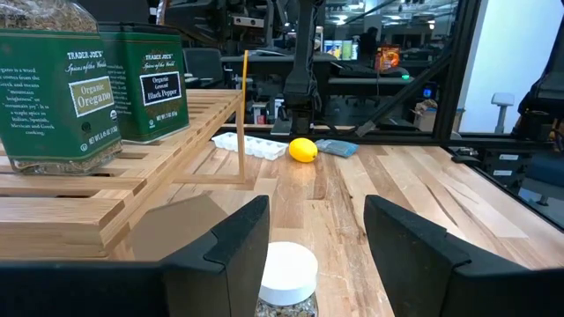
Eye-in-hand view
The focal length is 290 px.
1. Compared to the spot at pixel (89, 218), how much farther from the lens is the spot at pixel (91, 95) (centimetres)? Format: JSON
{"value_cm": 4.1}
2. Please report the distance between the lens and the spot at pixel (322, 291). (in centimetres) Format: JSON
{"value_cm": 29.9}
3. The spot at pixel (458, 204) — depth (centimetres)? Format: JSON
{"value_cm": 46.7}
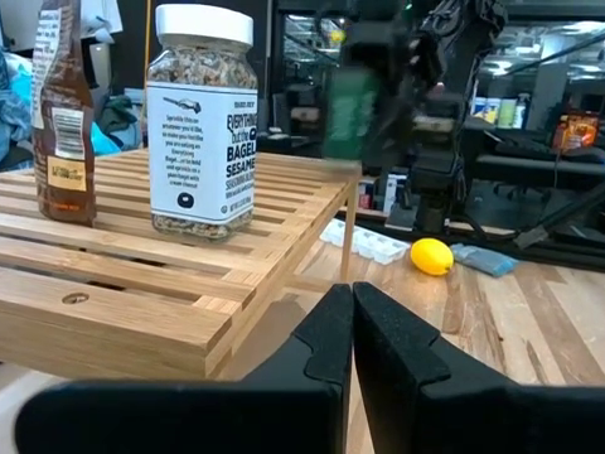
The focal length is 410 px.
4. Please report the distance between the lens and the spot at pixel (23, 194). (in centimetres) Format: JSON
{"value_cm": 27.0}
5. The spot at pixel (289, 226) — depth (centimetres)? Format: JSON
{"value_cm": 24.4}
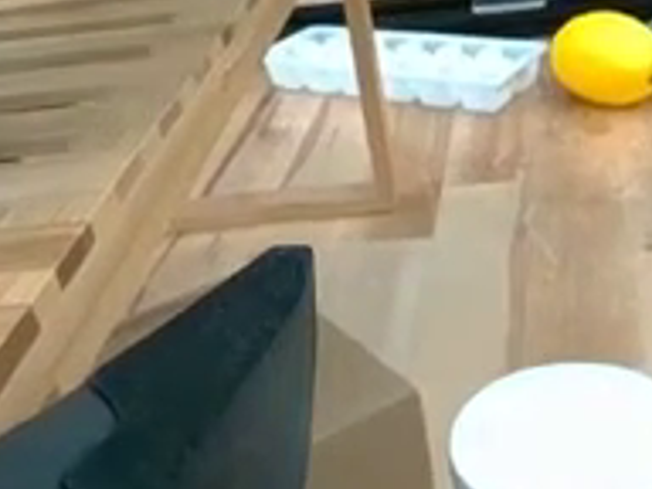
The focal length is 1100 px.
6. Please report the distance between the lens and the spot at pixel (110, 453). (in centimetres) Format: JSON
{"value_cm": 6.8}
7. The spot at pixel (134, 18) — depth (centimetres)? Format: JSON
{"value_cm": 27.8}
